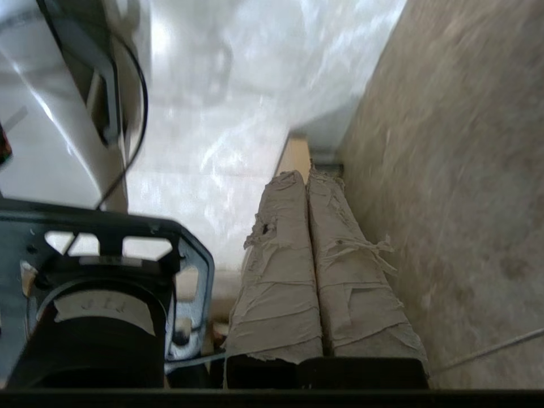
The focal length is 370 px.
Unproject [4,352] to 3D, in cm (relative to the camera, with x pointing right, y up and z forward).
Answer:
(-20.6, -11.5, 27.6)

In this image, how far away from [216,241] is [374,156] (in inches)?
27.23

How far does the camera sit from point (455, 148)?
486 millimetres

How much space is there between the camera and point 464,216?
0.458 metres

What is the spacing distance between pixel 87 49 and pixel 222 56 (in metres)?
0.338

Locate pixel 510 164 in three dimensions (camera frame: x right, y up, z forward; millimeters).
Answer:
(260, 43, 390)

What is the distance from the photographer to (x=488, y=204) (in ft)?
1.370

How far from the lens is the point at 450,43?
20.02 inches

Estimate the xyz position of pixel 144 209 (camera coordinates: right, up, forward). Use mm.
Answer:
(-380, -16, 1078)

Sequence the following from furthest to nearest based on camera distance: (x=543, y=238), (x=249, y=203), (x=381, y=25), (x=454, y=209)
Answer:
(x=249, y=203) → (x=381, y=25) → (x=454, y=209) → (x=543, y=238)

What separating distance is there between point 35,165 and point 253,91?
453mm

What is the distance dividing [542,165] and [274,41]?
520 mm

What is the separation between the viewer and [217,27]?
662mm

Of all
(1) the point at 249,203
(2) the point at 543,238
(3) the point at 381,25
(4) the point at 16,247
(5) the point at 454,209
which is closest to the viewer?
(4) the point at 16,247

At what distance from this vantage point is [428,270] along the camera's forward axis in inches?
20.77

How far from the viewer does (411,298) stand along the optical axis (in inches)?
22.28

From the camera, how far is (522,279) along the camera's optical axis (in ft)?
1.188

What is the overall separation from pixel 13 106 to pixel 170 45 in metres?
0.336

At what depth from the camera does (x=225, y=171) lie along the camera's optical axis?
99.7 cm

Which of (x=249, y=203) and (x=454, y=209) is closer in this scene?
(x=454, y=209)

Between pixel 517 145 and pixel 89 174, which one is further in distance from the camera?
pixel 89 174

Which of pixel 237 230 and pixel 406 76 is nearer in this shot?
pixel 406 76

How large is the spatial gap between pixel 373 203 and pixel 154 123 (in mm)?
522
